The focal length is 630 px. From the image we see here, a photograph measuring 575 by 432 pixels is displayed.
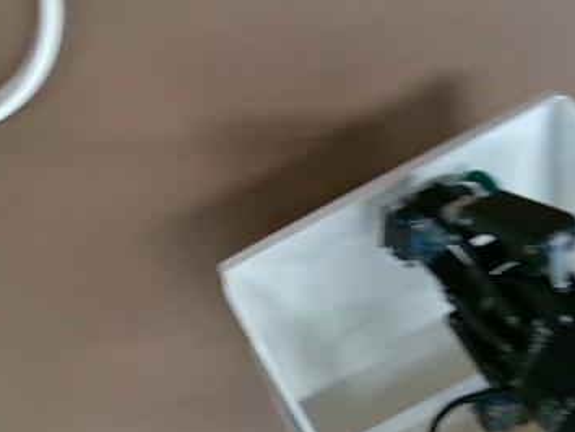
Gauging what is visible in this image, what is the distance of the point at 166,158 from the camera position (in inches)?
17.55

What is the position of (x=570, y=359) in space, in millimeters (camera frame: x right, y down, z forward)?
(138, 70, 309)

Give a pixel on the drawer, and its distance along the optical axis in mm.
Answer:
(289,317), 465 mm

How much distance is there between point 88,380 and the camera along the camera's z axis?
1.758 feet

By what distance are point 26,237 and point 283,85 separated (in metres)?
0.21

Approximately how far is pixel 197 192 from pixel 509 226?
0.744 feet

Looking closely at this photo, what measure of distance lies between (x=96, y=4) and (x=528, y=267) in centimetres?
28.4

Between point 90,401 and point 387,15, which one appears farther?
point 90,401

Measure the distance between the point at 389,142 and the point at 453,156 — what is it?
9.5cm

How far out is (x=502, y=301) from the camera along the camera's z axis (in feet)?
1.15

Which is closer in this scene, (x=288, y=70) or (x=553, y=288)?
(x=553, y=288)

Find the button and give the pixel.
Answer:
(473, 187)

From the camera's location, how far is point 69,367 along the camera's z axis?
1.704 ft

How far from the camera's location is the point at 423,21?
1.503ft

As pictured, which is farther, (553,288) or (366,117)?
(366,117)

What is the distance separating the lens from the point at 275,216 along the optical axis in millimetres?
507

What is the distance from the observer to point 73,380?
1.738ft

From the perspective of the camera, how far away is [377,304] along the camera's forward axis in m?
0.49

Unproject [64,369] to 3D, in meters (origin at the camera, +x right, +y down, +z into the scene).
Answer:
(-0.192, 0.131, 0.519)
